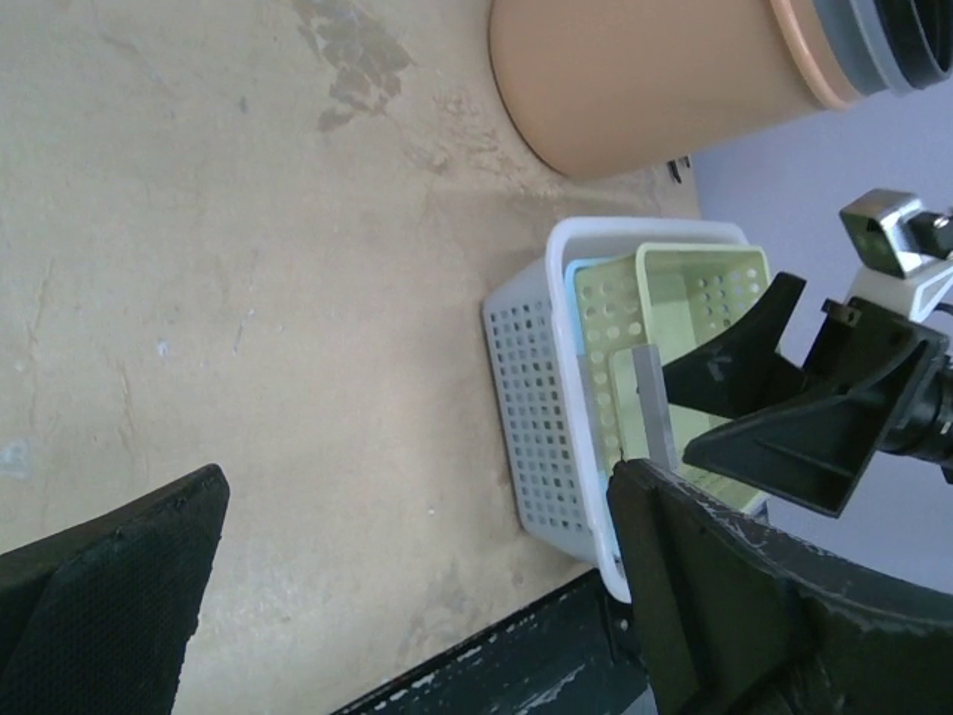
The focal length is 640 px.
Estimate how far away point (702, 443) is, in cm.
32.1
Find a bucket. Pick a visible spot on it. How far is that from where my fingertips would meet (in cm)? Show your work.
Where the fingertips would meet: pixel (428, 472), depth ≈ 14.8 cm
Bucket: pixel (639, 81), depth ≈ 47.7 cm
Ahead = object depth - fingertip depth = 47.7 - 14.8 = 32.9 cm
Right of the fingertips ≈ 14.1 cm
Down from the fingertips ≈ -23.7 cm
Straight-line distance = sqrt(ahead^2 + right^2 + down^2) = sqrt(32.9^2 + 14.1^2 + (-23.7)^2) = 42.9 cm
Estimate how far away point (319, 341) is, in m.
0.40
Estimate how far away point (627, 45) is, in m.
0.46
